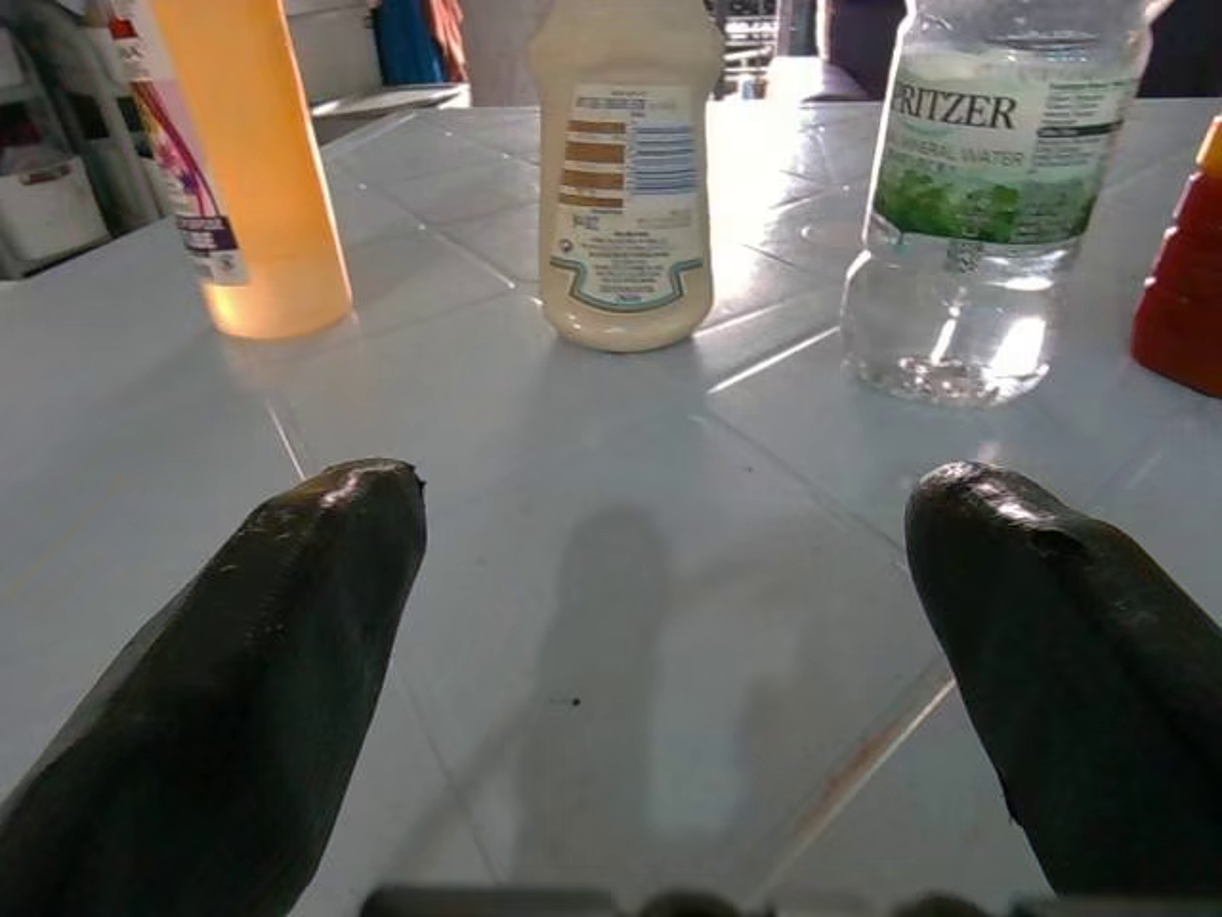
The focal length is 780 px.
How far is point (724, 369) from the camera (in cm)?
26.9
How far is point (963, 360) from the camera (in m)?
0.23
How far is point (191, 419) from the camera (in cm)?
25.7
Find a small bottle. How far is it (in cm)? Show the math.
Position in the image: (210, 65)
Edge pixels: (165, 177), (313, 141)
Apparent span = sqrt((313 - 165)^2 + (177 - 141)^2) = 152 px
Real span: about 5.0 cm
Depth = focal length * real span / apparent span = 780 * 5.0 / 152 = 25.7 cm
